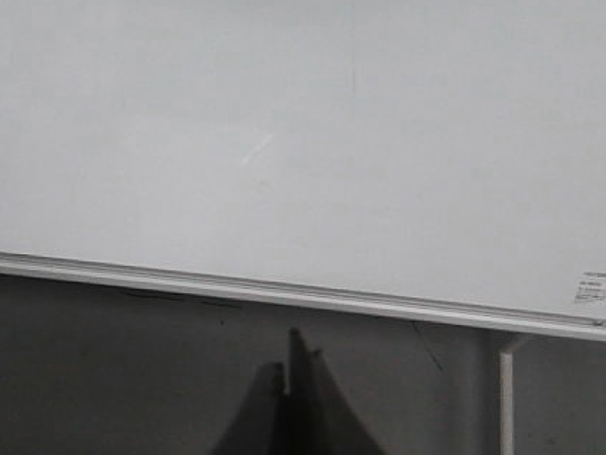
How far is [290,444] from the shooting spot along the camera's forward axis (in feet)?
0.289

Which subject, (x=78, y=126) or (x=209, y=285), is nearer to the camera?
(x=78, y=126)

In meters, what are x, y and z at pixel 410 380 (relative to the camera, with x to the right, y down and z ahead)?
(0.170, 0.243, 1.138)

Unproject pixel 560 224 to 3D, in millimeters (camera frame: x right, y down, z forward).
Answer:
(149, -2, 418)

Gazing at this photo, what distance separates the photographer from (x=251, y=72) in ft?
1.258

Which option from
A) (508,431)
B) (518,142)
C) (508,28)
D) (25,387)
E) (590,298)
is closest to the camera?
(508,28)

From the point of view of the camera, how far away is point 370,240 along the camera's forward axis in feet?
1.440

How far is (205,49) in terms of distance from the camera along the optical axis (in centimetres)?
37.8

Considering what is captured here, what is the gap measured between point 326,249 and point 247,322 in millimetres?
740

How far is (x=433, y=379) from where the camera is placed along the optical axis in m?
1.140

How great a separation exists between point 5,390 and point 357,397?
554mm

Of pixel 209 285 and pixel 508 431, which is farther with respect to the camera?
pixel 508 431

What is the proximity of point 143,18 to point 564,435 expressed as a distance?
974 mm

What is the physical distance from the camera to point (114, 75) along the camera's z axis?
39.2cm

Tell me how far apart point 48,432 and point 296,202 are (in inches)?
32.88

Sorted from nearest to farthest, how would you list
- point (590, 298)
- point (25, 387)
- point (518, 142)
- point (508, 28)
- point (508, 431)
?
point (508, 28) → point (518, 142) → point (590, 298) → point (508, 431) → point (25, 387)

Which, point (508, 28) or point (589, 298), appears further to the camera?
point (589, 298)

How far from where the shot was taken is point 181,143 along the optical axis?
1.354 feet

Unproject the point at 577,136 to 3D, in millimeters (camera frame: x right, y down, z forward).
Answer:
(147, -49, 386)

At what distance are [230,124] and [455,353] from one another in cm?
84.7

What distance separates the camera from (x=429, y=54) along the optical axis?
36.8 cm

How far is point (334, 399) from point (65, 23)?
33.6cm

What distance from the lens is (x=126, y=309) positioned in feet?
3.829
